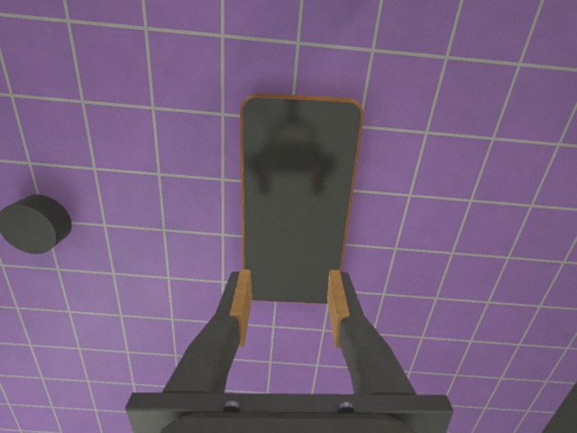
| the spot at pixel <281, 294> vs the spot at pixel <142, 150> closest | The spot at pixel <142, 150>. |
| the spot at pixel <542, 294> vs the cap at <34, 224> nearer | The cap at <34, 224>. |
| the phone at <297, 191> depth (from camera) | 224 mm. |
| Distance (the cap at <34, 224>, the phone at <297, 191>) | 182 mm. |
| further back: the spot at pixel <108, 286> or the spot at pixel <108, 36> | The spot at pixel <108, 286>. |
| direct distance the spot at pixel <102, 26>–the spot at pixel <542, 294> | 370 mm. |
